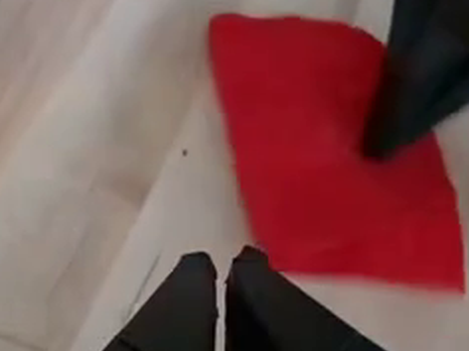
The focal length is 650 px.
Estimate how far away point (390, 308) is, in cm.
24.1
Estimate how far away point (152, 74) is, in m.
0.230
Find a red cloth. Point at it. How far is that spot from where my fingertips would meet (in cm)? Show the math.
Where the fingertips would meet: pixel (231, 292), depth ≈ 10.9 cm
Red cloth: pixel (352, 215), depth ≈ 24.6 cm
Ahead = object depth - fingertip depth = 24.6 - 10.9 = 13.7 cm
Right of the fingertips ≈ 6.0 cm
Down from the fingertips ≈ -0.6 cm
Straight-line distance = √(ahead² + right² + down²) = √(13.7² + 6.0² + (-0.6)²) = 15.0 cm
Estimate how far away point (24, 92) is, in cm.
20.7
